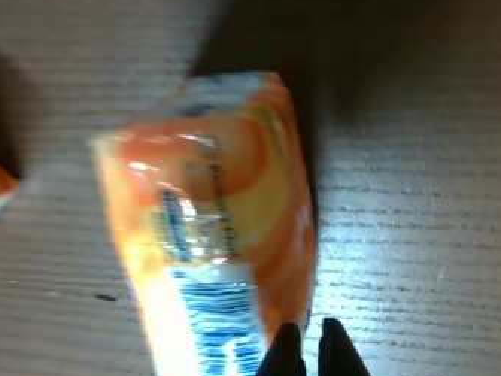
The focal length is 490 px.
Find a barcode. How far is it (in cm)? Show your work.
Location: (221, 300)
Edges: (192, 334), (258, 316)
Size in the image = √((258 - 192)² + (334 - 316)²) = 68 px
Real size ≈ 1.3 cm
Distance from the camera = focal length × real size / size in the image = 490 × 1.3 / 68 = 9.4 cm
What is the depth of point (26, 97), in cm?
13.0
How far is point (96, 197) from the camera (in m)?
0.140
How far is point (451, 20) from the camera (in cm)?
11.1
